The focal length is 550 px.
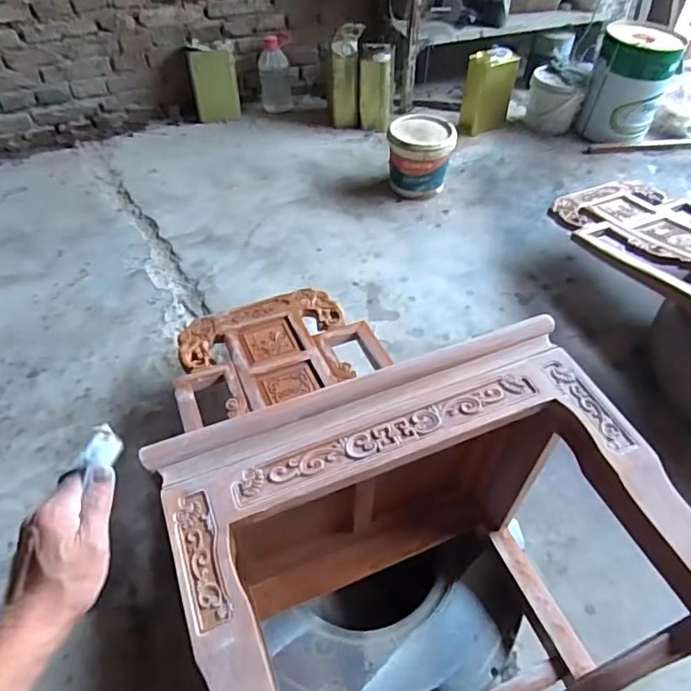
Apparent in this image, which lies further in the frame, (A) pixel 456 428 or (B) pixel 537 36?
(B) pixel 537 36

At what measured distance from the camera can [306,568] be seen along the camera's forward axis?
79.0 cm

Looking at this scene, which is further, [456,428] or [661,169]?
[661,169]

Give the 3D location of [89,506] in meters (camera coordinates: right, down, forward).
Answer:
(-0.201, 0.126, 0.429)

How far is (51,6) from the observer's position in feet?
5.46

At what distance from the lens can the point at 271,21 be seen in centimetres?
191.2

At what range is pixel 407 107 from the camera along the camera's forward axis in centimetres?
201.5

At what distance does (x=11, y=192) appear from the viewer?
1.66 m

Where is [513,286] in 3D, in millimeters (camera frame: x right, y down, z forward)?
(443, -156, 1438)

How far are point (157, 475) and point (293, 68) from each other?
2.01m

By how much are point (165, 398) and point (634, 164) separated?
1.63 metres

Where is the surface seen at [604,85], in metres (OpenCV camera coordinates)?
(0.854, -0.856, 1.796)

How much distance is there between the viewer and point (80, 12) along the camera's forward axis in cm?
170.3

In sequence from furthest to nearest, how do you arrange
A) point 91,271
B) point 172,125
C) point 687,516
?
point 172,125 > point 91,271 > point 687,516

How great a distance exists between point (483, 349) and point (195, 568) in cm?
34.9

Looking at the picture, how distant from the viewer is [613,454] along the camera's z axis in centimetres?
50.6

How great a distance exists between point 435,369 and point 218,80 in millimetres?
1715

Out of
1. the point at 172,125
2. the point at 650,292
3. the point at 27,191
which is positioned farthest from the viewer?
the point at 172,125

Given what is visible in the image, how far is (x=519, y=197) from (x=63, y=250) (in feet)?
4.48

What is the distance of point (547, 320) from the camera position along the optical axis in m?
0.60

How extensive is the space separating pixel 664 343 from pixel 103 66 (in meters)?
1.88

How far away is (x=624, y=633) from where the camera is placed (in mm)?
866

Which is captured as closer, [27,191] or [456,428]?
[456,428]
